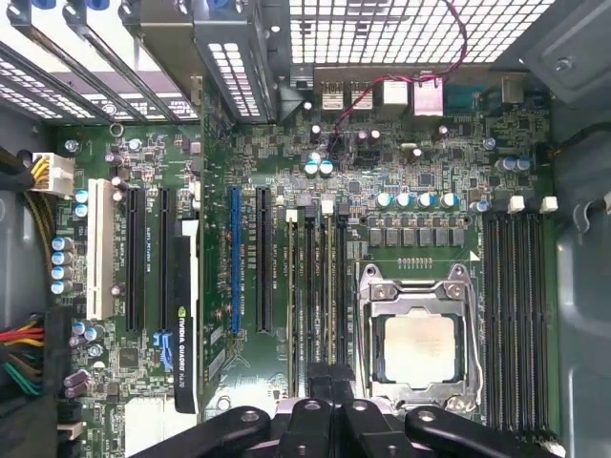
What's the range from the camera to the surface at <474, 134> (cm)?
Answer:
24.3 cm
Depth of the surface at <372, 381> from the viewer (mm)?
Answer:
233 mm
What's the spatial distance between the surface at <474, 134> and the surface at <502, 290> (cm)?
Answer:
10.2 cm
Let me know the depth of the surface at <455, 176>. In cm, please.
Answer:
24.2 cm
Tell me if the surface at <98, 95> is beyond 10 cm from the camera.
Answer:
yes
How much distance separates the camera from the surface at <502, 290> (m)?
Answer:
0.237 m
